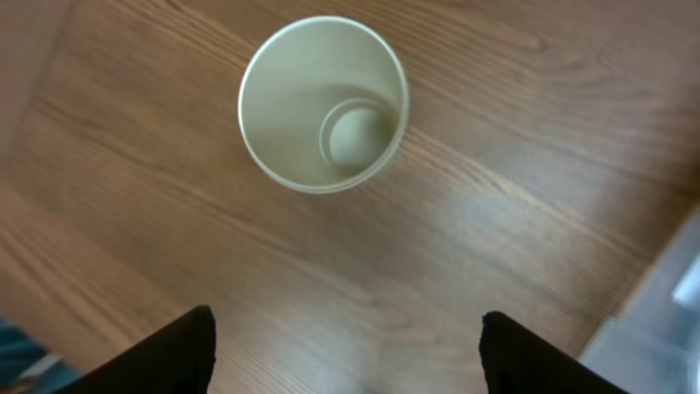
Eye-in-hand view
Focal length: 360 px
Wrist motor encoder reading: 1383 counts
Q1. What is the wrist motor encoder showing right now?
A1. The wrist motor encoder is showing 1383 counts.

Q2. Estimate the distance from the camera to the spot at (594, 72). No need to be exact.
A2. 31 cm

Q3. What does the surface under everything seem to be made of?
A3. Wood, or something wood-look

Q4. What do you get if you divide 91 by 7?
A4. It's 13

Q5. Find the distance between the container at (667, 317) and the camera. No need to be exact.
A5. 30 cm

Q6. For the log: distance between the spot at (580, 44) and the container at (667, 317)? No need to be exact.
A6. 25 cm

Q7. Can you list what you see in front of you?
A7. I can see a pale cup on a brown wood-grain surface, two black gripper fingers, a blurry clear or greyish object at the right edge, and something teal in the lower left corner.

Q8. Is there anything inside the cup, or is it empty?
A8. The cup looks empty.

